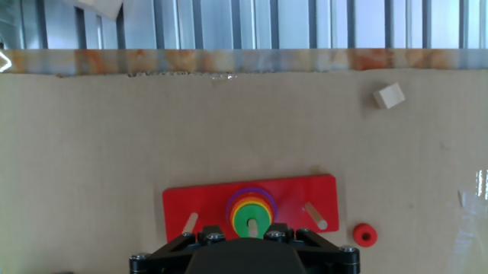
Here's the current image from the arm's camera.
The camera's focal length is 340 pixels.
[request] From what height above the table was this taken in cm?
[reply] 36.4 centimetres
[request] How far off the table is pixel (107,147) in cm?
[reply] 0.0 centimetres
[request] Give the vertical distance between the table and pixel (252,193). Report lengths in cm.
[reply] 2.5 centimetres
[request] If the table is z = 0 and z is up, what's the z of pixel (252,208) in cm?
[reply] 4.7 centimetres
